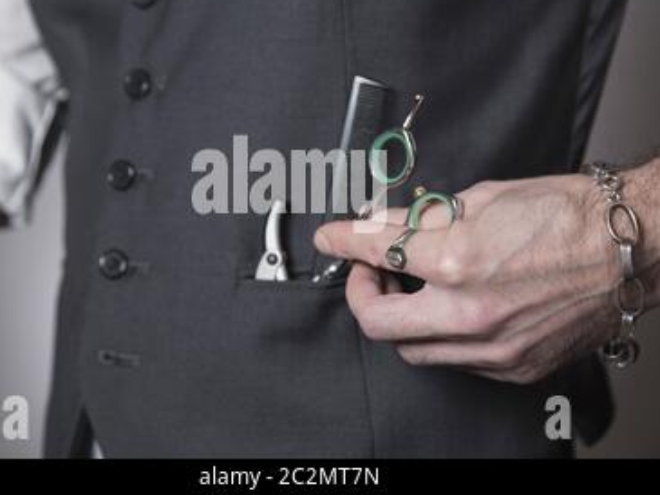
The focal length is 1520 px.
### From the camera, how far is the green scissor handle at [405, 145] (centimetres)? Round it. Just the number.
59

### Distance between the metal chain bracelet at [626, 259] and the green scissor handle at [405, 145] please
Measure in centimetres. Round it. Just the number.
9

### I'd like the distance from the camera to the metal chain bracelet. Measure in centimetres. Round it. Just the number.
56

